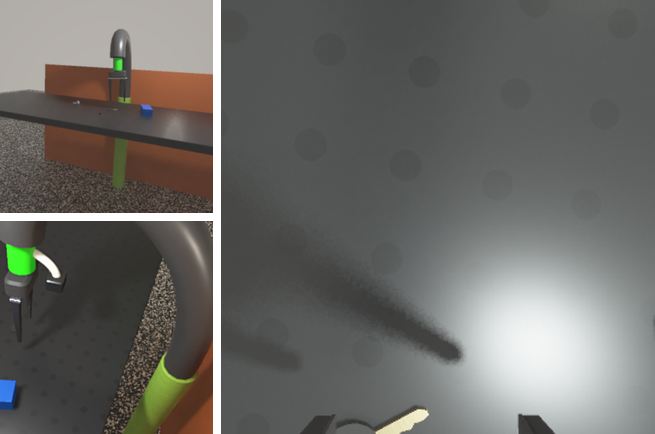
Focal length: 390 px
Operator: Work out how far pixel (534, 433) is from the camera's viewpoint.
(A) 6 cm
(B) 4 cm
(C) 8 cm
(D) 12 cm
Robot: (D) 12 cm
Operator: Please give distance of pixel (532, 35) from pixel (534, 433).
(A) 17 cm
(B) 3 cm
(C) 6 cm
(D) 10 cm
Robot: (A) 17 cm
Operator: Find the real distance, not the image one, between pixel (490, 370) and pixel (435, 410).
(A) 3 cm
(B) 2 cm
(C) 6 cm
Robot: (A) 3 cm
